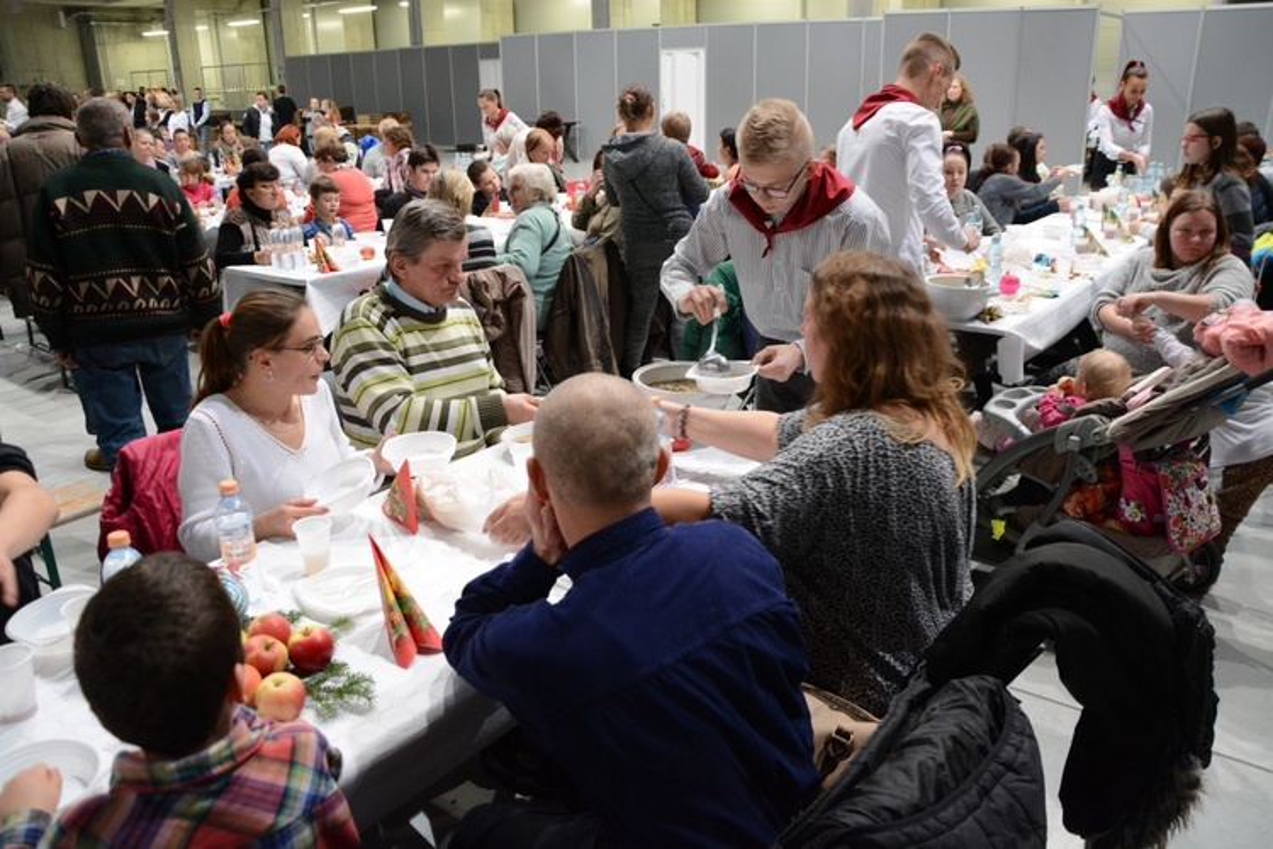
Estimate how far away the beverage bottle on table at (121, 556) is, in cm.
167.5
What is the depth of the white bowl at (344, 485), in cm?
207.8
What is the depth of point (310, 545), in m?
1.81
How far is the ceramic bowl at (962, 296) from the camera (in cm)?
363.1
